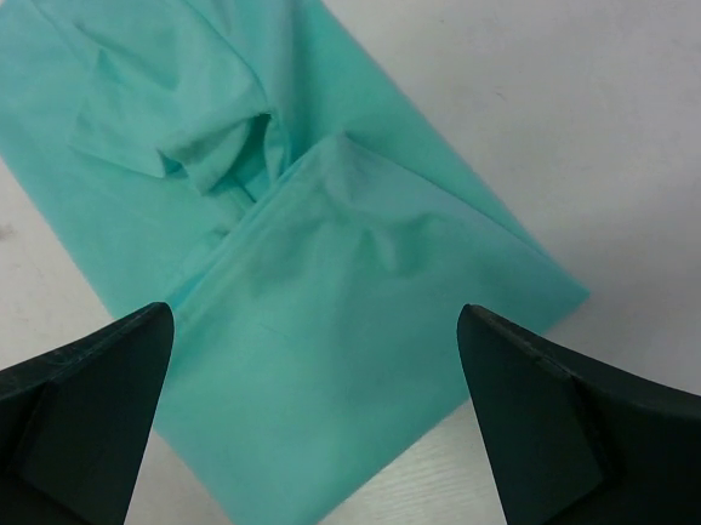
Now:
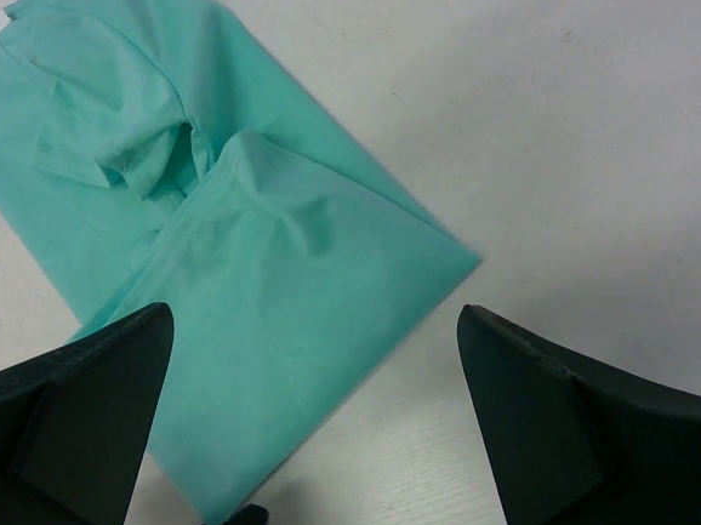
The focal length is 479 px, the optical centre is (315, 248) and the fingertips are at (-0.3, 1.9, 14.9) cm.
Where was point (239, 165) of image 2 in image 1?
[331, 171]
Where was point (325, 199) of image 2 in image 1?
[427, 216]
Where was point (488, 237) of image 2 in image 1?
[599, 266]
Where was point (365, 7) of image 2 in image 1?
out of view
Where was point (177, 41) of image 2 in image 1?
[252, 17]
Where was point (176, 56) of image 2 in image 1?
[254, 35]
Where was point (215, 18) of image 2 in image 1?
out of view
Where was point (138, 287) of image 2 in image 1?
[196, 295]
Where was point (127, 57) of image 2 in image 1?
[193, 30]
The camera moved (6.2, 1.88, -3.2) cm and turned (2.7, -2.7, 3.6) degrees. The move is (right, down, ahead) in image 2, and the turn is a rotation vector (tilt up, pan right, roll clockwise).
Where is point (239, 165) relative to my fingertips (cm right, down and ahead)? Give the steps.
In image 1: (331, 171)
Lens distortion: small
Without the rotation = (331, 171) rotated by (-2.7, 2.7, -3.6) degrees = (349, 192)
Parallax in x = 349 - 239 = 110 px
Pixels from centre = 349 - 315 = 34 px
Depth = (focal length * move right - pixels from centre * move ahead) / parallax = (479 * 6.2 - 34 * (-3.2)) / 110 = (2969.8 - (-108.8)) / 110 = 3078.6 / 110 = 28.0 cm
Right of the camera = (x - centre x) * depth / focal length = (239 - 315) * 28.0 / 479 = -4.4 cm
Down from the camera = (y - centre y) * depth / focal length = (165 - 248) * 28.0 / 479 = -4.9 cm
Offset = (right, down, depth) - fingertips = (-4.4, -4.9, 28.0) - (-0.3, 1.9, 14.9) = (-4.1, -6.8, 13.1) cm
Between the fingers? no
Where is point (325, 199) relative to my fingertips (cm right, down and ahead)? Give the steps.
In image 1: (427, 216)
Lens distortion: small
Without the rotation = (427, 216) rotated by (-2.7, 2.7, -3.6) degrees = (449, 231)
Parallax in x = 449 - 325 = 124 px
Pixels from centre = 449 - 315 = 134 px
Depth = (focal length * move right - pixels from centre * move ahead) / parallax = (479 * 6.2 - 134 * (-3.2)) / 124 = (2969.8 - (-428.8)) / 124 = 3398.6 / 124 = 27.4 cm
Right of the camera = (x - centre x) * depth / focal length = (325 - 315) * 27.4 / 479 = 0.6 cm
Down from the camera = (y - centre y) * depth / focal length = (199 - 248) * 27.4 / 479 = -2.8 cm
Offset = (right, down, depth) - fingertips = (0.6, -2.8, 27.4) - (-0.3, 1.9, 14.9) = (0.9, -4.7, 12.5) cm
Between the fingers? no
